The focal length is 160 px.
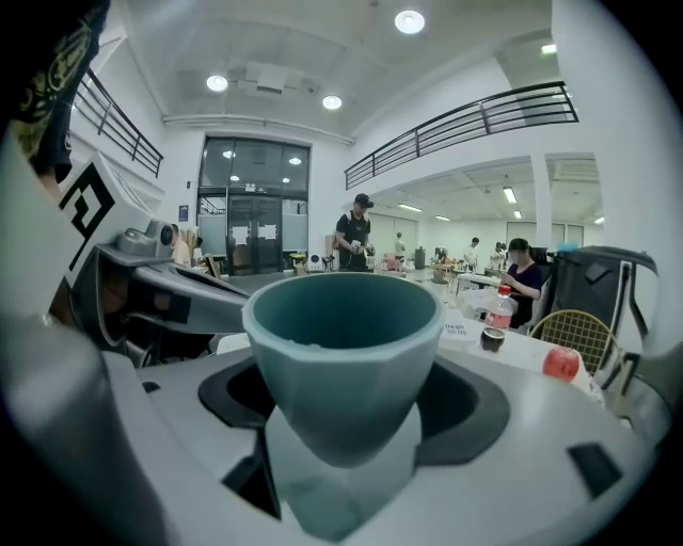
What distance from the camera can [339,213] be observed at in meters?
5.757

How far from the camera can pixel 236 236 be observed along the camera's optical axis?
172.69 inches

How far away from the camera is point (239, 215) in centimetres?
433.4

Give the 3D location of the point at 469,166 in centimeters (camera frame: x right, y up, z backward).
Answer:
(204.4, 170.7, -203.9)

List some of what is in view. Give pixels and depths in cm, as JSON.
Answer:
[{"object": "cup", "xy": [342, 341], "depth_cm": 10.8}]

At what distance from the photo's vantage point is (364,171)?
466.9 centimetres

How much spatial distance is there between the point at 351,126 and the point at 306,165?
2.084m

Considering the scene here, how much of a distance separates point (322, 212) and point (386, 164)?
104.37 inches

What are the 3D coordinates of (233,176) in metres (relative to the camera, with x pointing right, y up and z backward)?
(-3.527, 2.880, -4.005)

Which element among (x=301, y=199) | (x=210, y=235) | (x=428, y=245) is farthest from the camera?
(x=428, y=245)

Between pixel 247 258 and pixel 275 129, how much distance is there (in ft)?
14.298

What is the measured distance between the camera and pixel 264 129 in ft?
12.666

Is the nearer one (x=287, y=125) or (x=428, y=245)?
(x=287, y=125)

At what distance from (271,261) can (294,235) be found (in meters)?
1.177

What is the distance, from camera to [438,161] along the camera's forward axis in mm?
2479

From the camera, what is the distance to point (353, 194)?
5.147 meters

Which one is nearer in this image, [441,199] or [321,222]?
[441,199]

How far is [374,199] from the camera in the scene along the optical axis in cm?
495.6
